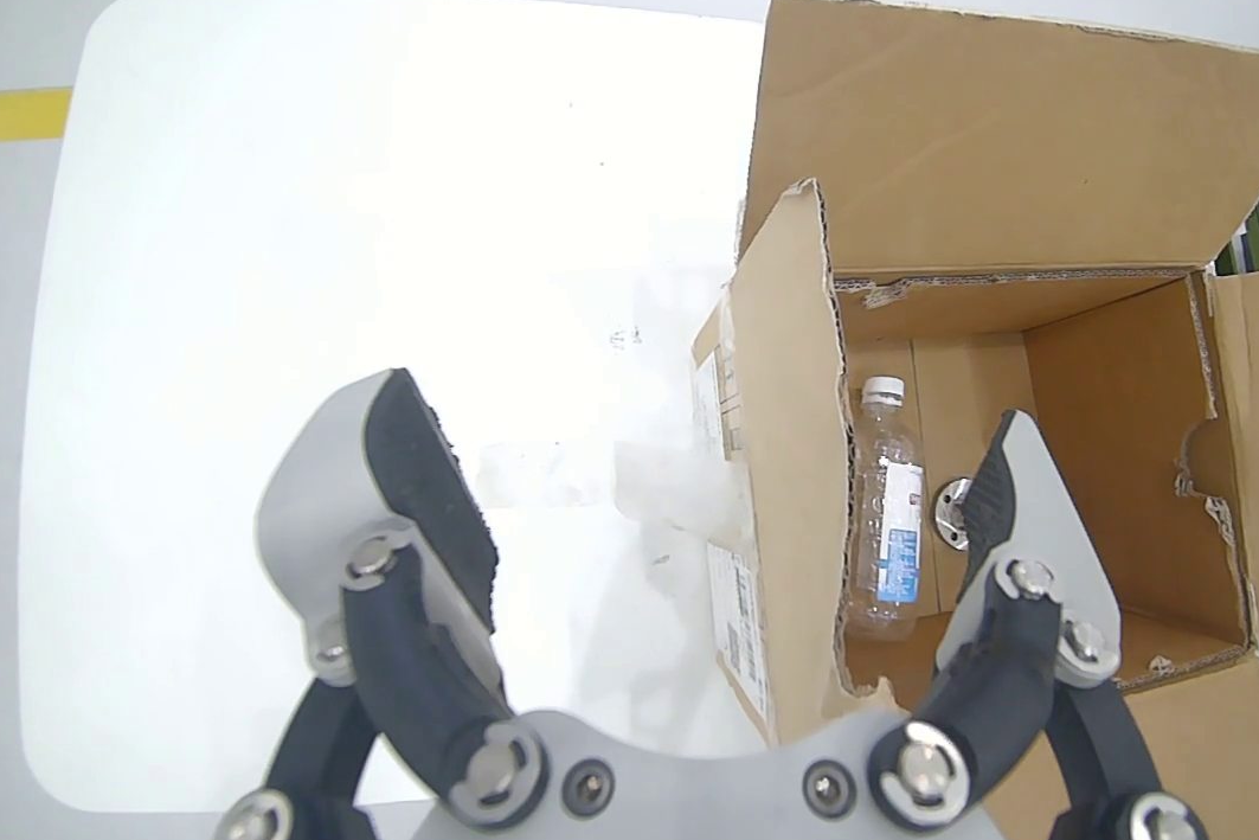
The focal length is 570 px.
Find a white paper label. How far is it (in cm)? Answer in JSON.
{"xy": [901, 481], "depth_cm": 39.1}
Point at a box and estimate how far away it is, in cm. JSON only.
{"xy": [990, 212], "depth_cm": 28.7}
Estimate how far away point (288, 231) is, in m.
0.39
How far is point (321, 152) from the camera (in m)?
0.40
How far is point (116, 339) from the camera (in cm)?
36.0
